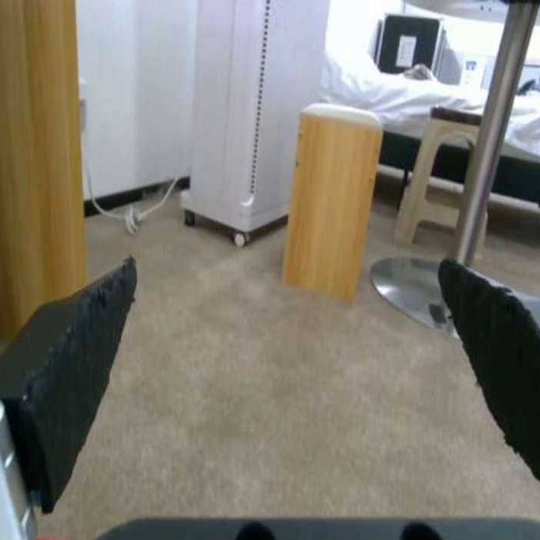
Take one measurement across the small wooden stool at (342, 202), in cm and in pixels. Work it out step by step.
Physical span ≈ 22.9 cm
Edges: (293, 195), (370, 207)
Span in the image = √((370 − 293)² + (207 − 195)²) = 78 px
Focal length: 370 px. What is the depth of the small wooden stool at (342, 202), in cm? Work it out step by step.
Depth = focal length × physical span ÷ span in the image = 370 × 22.9 ÷ 78 = 108.6 cm
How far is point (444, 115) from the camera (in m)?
1.674
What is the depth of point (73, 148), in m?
0.576
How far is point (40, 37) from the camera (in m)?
0.538
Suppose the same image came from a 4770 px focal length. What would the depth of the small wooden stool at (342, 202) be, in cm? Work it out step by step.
Depth = focal length × physical span ÷ span in the image = 4770 × 22.9 ÷ 78 = 1400.4 cm
